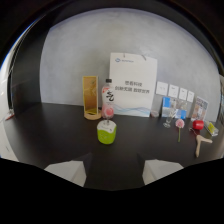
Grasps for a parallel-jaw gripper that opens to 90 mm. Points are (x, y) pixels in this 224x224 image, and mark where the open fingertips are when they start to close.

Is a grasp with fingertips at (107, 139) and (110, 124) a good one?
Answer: Yes

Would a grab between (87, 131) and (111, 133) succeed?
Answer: No

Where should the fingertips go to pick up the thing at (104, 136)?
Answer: [[94, 129], [118, 131]]

